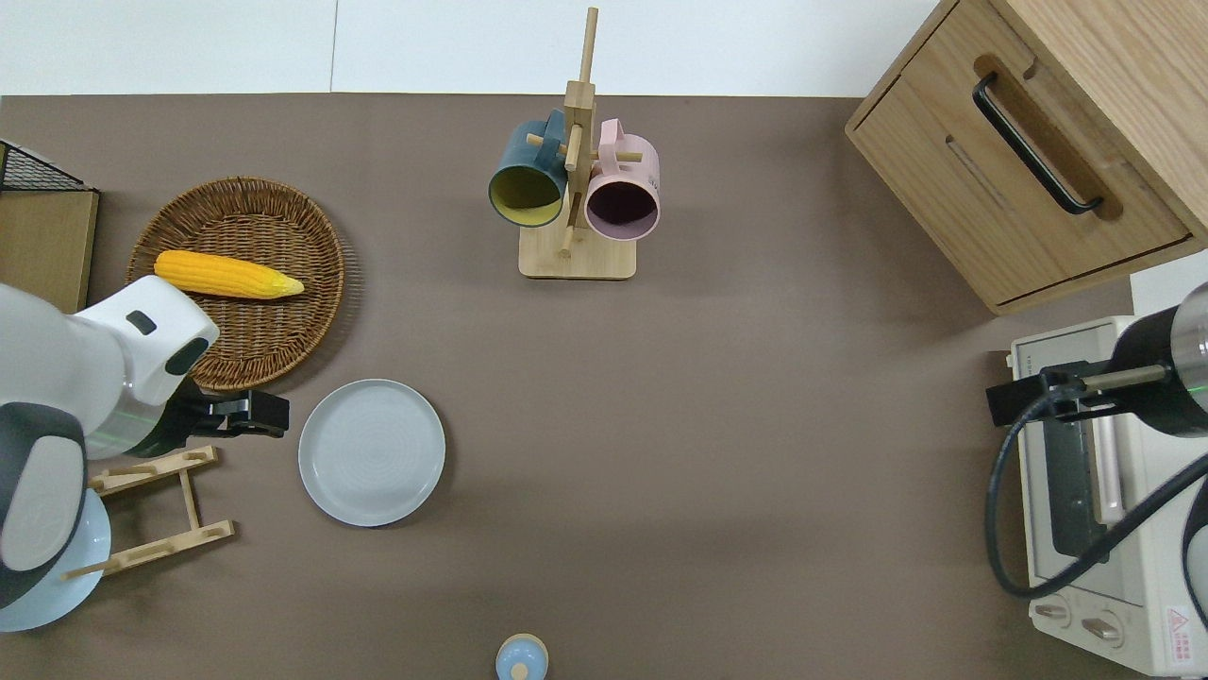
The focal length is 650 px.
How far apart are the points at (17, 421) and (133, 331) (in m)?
0.118
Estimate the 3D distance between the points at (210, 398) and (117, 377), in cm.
12.0
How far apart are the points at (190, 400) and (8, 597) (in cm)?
18.4
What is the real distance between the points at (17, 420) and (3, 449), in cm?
1.5
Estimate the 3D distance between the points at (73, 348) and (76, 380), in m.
0.020
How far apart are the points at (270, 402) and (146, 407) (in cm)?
12.0
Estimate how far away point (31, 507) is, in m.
0.334
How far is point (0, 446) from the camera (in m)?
0.322
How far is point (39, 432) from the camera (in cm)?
33.8
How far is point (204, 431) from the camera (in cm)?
53.7
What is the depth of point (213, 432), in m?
0.542
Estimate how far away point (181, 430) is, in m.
0.492
